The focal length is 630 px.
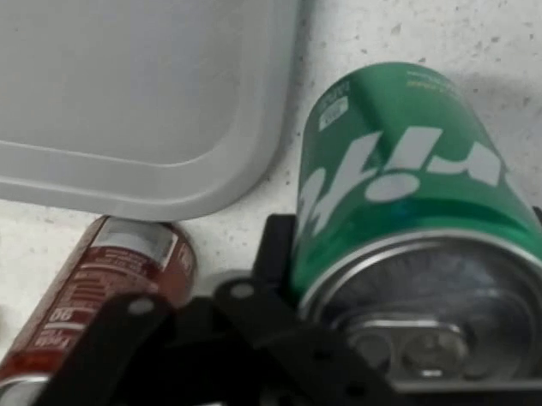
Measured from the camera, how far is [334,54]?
245 millimetres

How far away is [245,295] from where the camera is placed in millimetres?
120

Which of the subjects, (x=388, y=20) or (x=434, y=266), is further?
(x=388, y=20)

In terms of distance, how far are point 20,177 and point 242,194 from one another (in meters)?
0.097

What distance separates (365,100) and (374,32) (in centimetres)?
8.3

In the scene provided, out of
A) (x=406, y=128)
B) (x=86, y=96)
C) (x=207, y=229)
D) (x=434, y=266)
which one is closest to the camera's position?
(x=434, y=266)

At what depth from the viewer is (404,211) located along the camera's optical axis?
0.123 meters

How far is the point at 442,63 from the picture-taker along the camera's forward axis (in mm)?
243

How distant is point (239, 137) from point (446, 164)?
5.40 inches

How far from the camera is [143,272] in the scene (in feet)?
0.849

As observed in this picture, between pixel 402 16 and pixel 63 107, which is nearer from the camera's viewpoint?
pixel 402 16

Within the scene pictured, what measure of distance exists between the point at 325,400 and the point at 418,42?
0.186m

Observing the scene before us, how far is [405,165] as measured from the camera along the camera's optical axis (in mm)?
135

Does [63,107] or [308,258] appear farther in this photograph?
[63,107]

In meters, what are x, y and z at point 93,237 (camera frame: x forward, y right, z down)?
(0.276, -0.078, 0.015)

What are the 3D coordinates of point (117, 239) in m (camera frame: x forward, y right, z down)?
(0.271, -0.066, 0.015)

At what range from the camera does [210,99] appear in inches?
10.19

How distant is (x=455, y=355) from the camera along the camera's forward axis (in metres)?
0.132

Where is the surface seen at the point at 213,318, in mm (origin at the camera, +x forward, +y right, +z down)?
(121, -11, 22)

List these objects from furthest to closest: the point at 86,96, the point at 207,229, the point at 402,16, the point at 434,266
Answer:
the point at 207,229 > the point at 86,96 > the point at 402,16 > the point at 434,266

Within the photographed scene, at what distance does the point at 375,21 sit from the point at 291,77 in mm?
40

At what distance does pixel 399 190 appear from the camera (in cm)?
12.8

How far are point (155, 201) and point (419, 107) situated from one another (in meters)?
0.146
